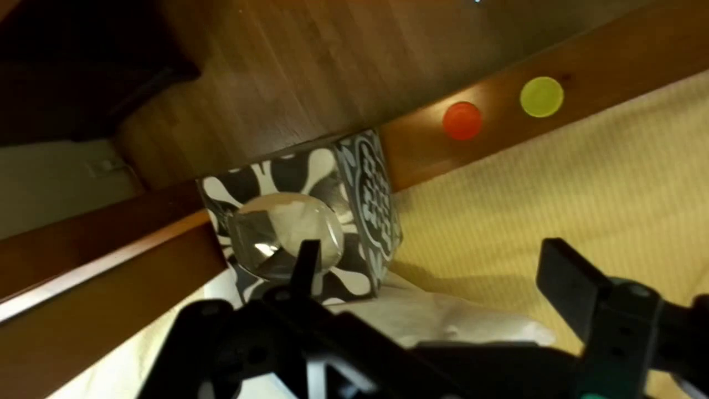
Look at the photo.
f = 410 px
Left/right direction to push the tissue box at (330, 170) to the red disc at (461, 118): right.
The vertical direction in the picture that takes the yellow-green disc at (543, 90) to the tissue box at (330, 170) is down.
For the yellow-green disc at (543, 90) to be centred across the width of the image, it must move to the left.
